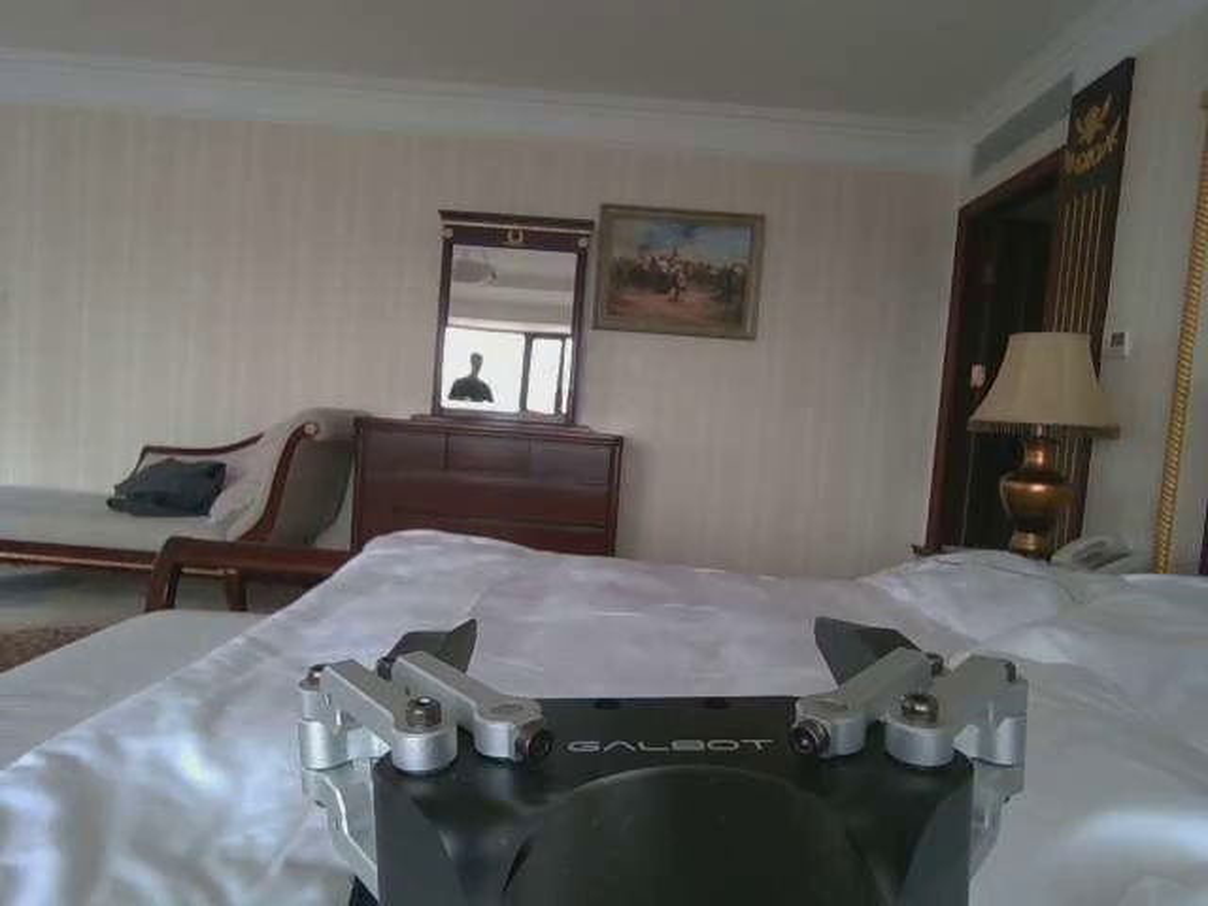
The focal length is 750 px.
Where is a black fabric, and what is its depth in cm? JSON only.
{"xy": [165, 489], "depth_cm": 314.8}
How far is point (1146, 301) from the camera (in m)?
2.297
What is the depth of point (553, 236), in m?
3.603
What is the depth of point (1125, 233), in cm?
242.5
